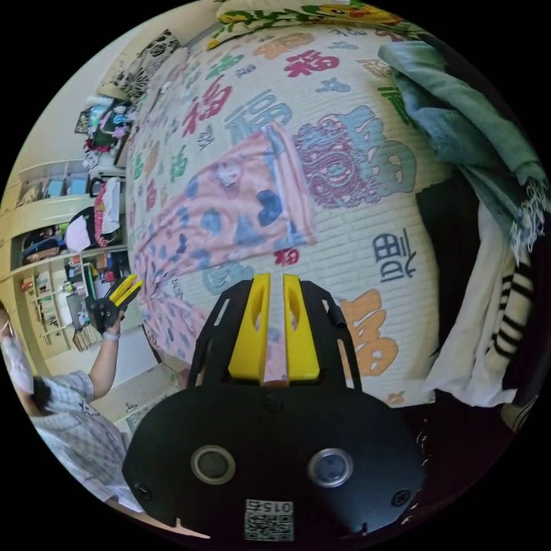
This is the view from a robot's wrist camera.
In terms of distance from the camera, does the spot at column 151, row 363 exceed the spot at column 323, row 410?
Yes.
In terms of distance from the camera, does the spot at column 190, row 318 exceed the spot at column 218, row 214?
Yes.
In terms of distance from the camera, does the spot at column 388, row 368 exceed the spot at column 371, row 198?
Yes.
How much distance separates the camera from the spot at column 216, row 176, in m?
0.265 m.
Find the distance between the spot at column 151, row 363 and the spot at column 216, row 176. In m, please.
3.220 m.
